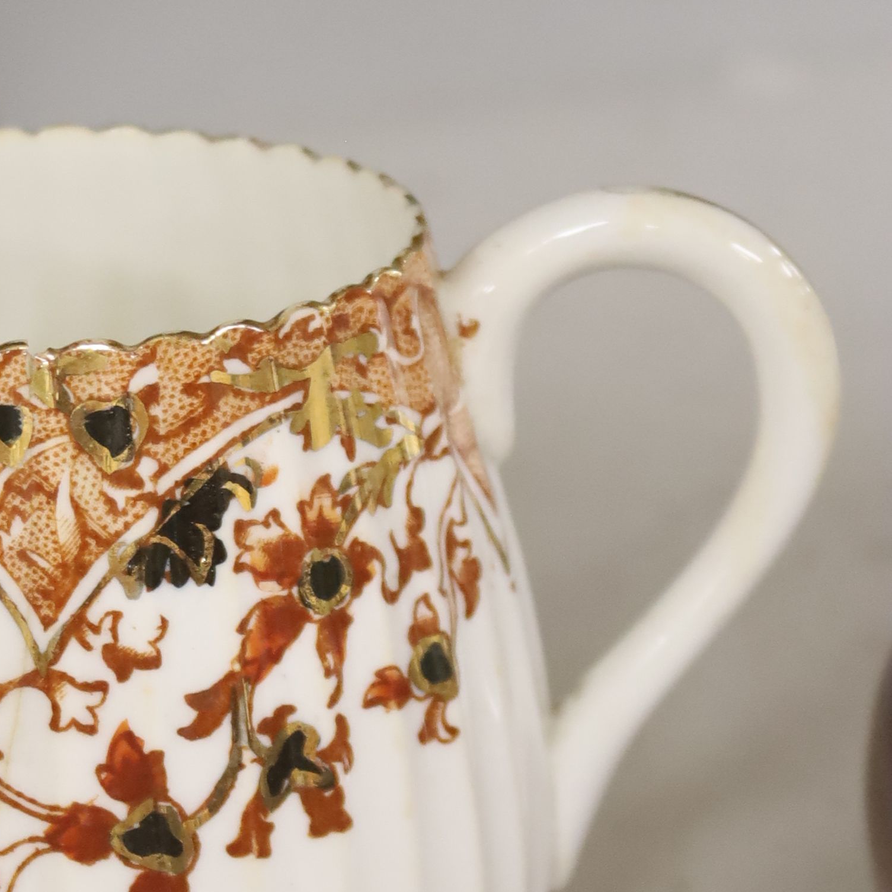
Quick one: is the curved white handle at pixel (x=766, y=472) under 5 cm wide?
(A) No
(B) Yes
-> (B)
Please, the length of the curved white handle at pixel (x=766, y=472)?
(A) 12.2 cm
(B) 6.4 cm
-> (B)
